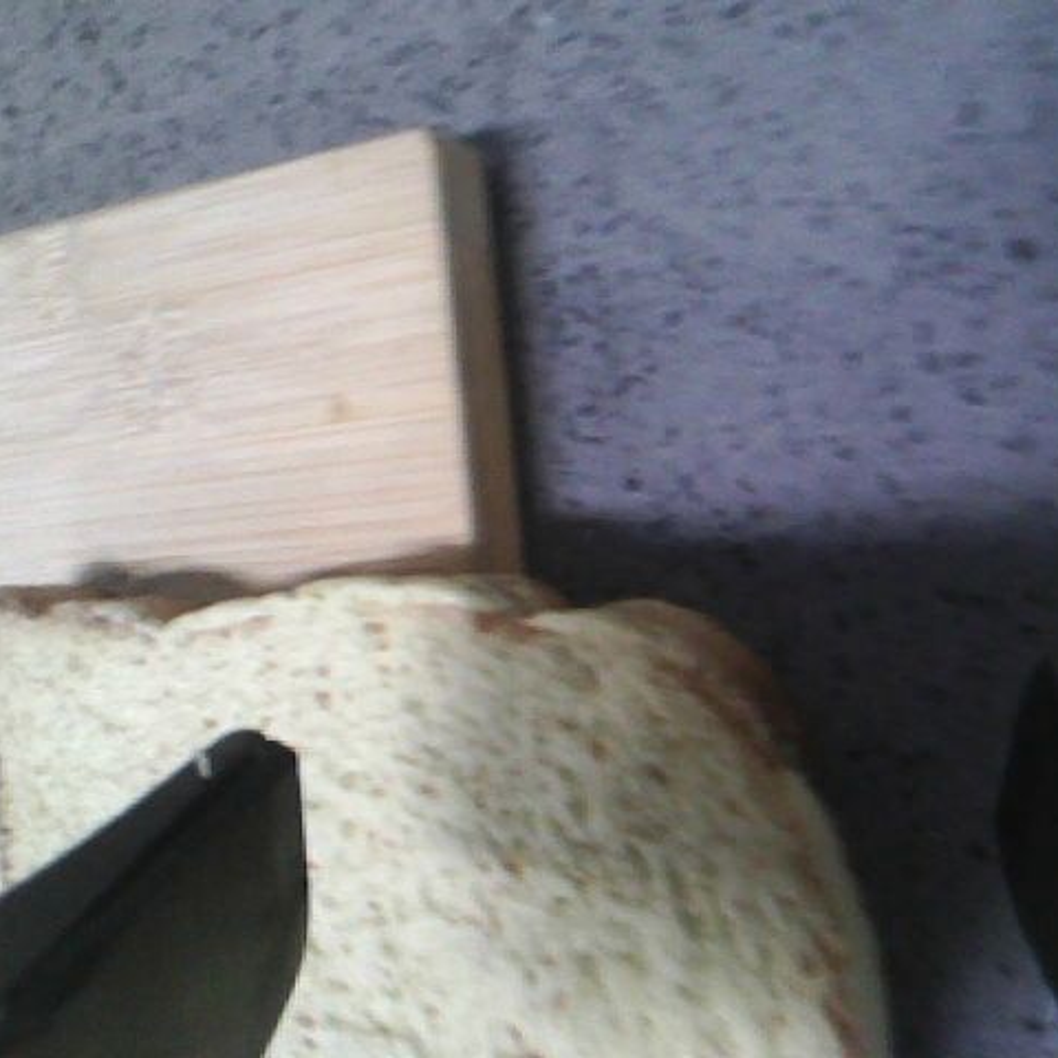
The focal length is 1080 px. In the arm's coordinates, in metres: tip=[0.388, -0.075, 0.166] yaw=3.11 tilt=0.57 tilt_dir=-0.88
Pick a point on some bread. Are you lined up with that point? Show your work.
Bread: pixel (574, 849)
Spot straight below the gripper: (724, 761)
Gap right in the picture: about -0.022 m
Gap up in the picture: about -0.013 m
Picture right, in the arm's axes = (cos(yaw), sin(yaw)) = (cos(3.11), sin(3.11)) = (-1.000, 0.032)
Picture up, in the arm's axes = (-sin(yaw), cos(yaw)) = (-0.032, -1.000)
Move = gap right * picture right + gap up * picture up = -0.022 * (-1.000, 0.032) + (-0.013) * (-0.032, -1.000) = (0.022, 0.012) m
Goal = tip + move = (0.388, -0.075) + (0.022, 0.012) = (0.410, -0.063) m
Length of the move = sqrt(0.022^2 + 0.012^2) = 0.025 m
Lined up (within 0.02 m)? 0.025 >= 0.02, so no
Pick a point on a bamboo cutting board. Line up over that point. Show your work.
Bamboo cutting board: pixel (236, 375)
Spot straight below the gripper: (724, 761)
Gap right in the picture: about -0.092 m
Gap up in the picture: about 0.060 m
Picture right, in the arm's axes = (cos(yaw), sin(yaw)) = (cos(3.11), sin(3.11)) = (-1.000, 0.032)
Picture up, in the arm's axes = (-sin(yaw), cos(yaw)) = (-0.032, -1.000)
Move = gap right * picture right + gap up * picture up = -0.092 * (-1.000, 0.032) + 0.060 * (-0.032, -1.000) = (0.090, -0.063) m
Goal = tip + move = (0.388, -0.075) + (0.090, -0.063) = (0.478, -0.138) m
Length of the move = sqrt(0.090^2 + (-0.063)^2) = 0.110 m
Lined up before moving (within 0.02 m)? 0.110 >= 0.02, so no
